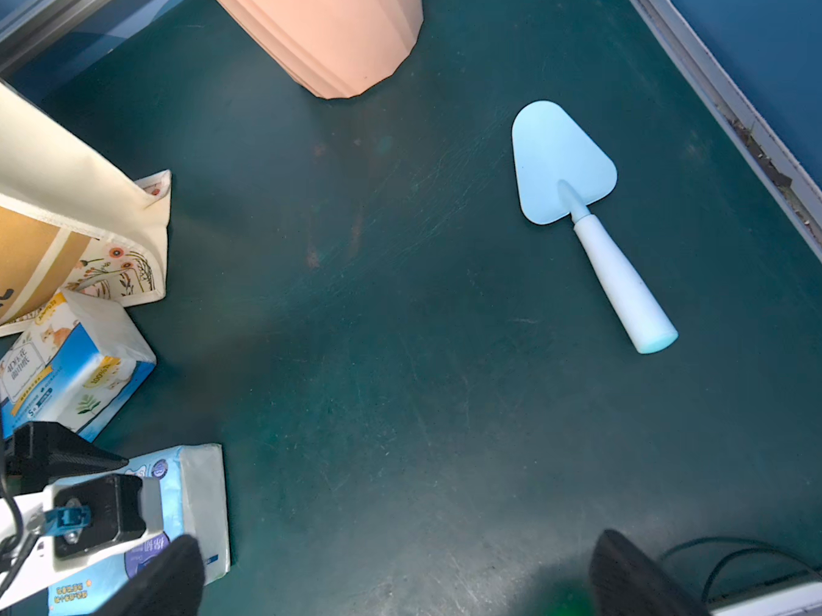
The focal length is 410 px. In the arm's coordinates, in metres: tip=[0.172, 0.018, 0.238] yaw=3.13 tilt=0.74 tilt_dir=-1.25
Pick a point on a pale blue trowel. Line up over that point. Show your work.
Pale blue trowel: at (568, 175)
Where the gripper would land: (475, 472)
Error right in the image ≈ 0.082 m
Error up in the image ≈ 0.216 m
Image right, in the arm's axes = (cos(yaw), sin(yaw)) = (cos(3.13), sin(3.13)) = (-1.000, 0.012)
Image up, in the arm's axes = (-sin(yaw), cos(yaw)) = (-0.012, -1.000)
Move = error right · image right + error up · image up = 0.082 · (-1.000, 0.012) + 0.216 · (-0.012, -1.000) = (-0.085, -0.215) m
Goal = tip + move = (0.172, 0.018) + (-0.085, -0.215) = (0.087, -0.197) m
Distance to move = √((-0.085)² + (-0.215)²) = 0.231 m
Lined up already (within 0.02 m)? 0.231 ≥ 0.02, so no
